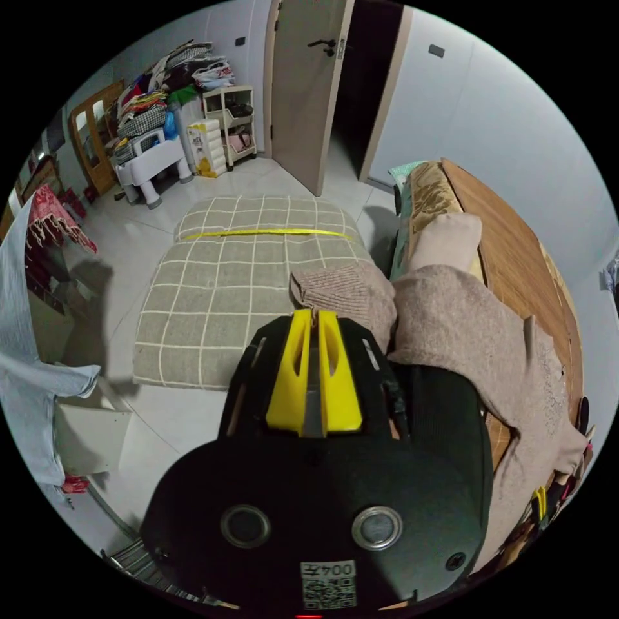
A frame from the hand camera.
Point (313, 169) lies at roughly 119.6 centimetres from the camera.
Relative to the camera, point (313, 192) is deeper than point (235, 346) by 118.9 centimetres.
The real-world distance between point (181, 374) and point (313, 169) is approximately 161.8 centimetres.
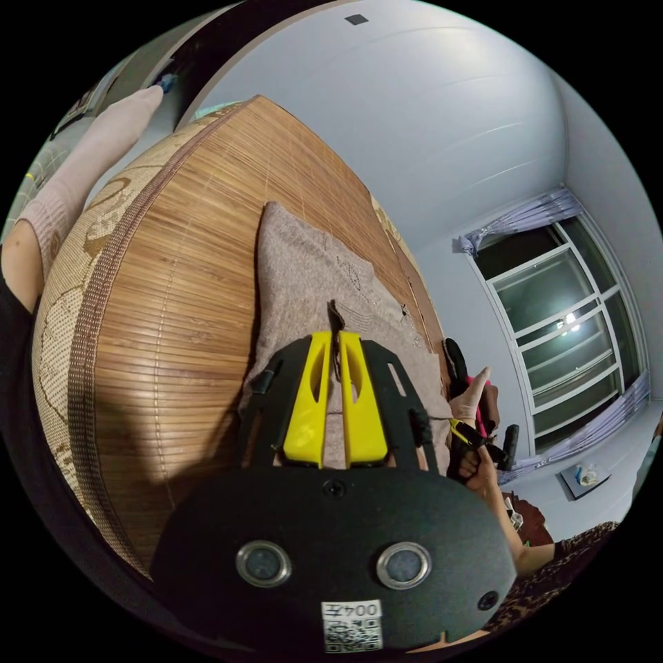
Point (213, 215) lies at roughly 14.5 centimetres from the camera.
Relative to the camera, point (422, 231) is deeper than point (166, 351) by 217.3 centimetres.
The real-world distance between point (422, 231) and point (254, 176) is approximately 271.2 centimetres.
